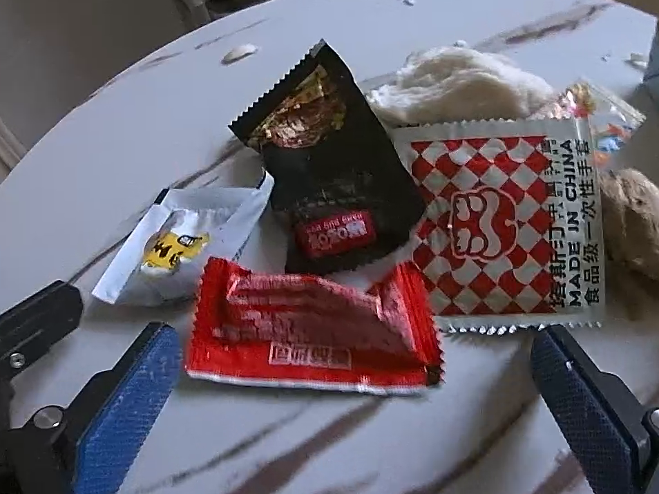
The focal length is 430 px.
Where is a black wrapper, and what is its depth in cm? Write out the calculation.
Location: (332, 178)
Endpoints: (270, 196), (386, 130)
Size in the image = √((386 − 270)² + (196 − 130)²) = 133 px
True size ≈ 5.0 cm
Distance from the camera = focal length × true size / size in the image = 430 × 5.0 / 133 = 16.2 cm
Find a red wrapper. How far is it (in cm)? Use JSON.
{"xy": [311, 334], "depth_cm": 12.9}
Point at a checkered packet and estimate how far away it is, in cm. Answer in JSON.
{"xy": [501, 233], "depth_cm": 13.0}
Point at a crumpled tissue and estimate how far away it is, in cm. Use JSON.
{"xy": [453, 85], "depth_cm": 14.5}
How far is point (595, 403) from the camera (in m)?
0.072
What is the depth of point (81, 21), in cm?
80.9
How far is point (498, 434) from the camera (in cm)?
10.6
